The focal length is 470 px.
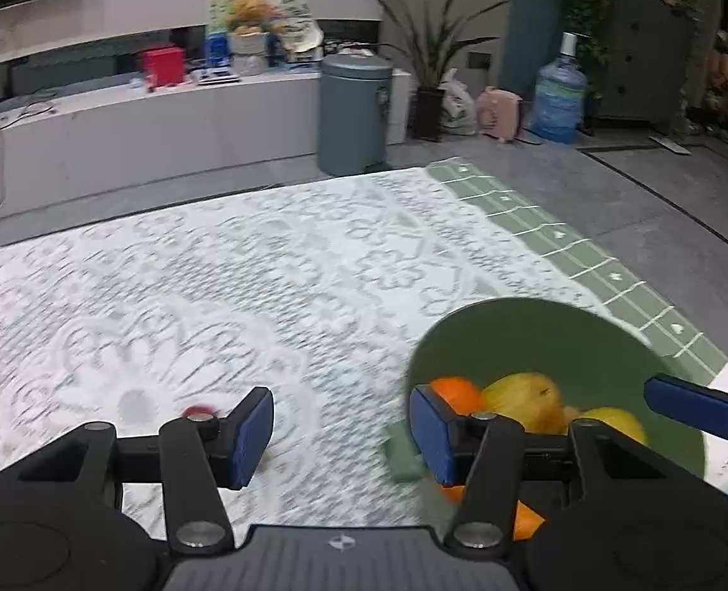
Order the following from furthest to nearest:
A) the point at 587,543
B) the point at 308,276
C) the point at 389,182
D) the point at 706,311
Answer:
1. the point at 706,311
2. the point at 389,182
3. the point at 308,276
4. the point at 587,543

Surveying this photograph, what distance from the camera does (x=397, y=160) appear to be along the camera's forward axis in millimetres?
1777

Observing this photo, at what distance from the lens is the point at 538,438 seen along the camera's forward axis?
101mm

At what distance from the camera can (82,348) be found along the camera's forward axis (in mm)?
344

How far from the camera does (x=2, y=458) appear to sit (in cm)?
24.9

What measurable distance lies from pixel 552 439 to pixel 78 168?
1596 mm

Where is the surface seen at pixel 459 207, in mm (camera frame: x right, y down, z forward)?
(124, -113, 598)

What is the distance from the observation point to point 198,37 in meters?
1.499

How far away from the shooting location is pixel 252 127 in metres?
1.530

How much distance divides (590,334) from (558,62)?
7.602 ft

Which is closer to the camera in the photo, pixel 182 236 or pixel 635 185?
pixel 182 236

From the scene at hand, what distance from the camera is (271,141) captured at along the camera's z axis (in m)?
1.595

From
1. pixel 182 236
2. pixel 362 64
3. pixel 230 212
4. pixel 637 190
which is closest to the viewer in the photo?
pixel 182 236

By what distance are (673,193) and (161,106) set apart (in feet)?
7.377

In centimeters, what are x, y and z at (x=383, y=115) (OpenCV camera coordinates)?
(7.1, -60.4, 151.1)

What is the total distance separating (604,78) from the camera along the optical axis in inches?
87.53

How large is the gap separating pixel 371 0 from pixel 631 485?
2.075 m

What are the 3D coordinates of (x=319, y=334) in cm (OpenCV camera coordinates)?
(-3.6, 3.3, 39.0)

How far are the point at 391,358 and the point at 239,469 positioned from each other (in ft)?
0.914

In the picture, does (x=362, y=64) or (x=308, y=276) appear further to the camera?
(x=362, y=64)

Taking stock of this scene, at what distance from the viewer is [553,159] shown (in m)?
1.992

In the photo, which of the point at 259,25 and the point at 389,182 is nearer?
the point at 389,182

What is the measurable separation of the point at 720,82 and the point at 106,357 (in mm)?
5265
